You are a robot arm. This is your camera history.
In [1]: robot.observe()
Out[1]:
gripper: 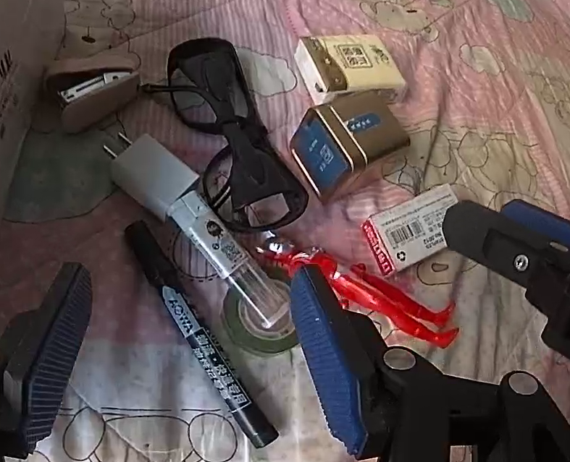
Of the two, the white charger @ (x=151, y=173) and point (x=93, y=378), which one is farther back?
the white charger @ (x=151, y=173)
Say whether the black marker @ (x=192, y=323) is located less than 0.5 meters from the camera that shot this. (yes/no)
yes
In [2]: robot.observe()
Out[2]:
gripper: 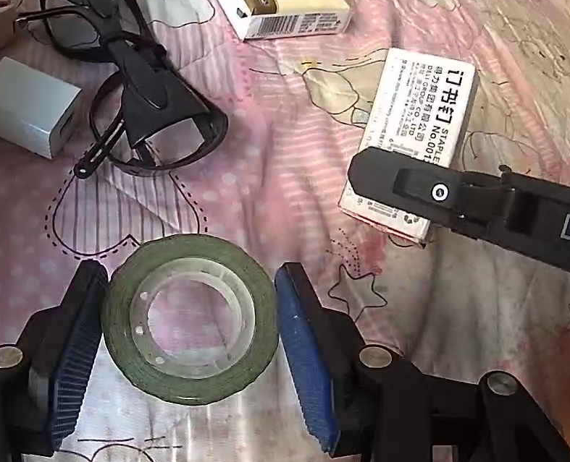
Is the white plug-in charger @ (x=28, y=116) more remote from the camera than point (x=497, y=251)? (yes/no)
no
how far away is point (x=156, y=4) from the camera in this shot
0.222 meters
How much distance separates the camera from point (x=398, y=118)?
0.162 meters
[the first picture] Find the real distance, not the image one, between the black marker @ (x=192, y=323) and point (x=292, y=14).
0.269 meters
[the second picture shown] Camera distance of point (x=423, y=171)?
0.145 meters
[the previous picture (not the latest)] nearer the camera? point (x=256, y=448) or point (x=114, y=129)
point (x=256, y=448)
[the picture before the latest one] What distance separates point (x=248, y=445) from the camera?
0.208 meters
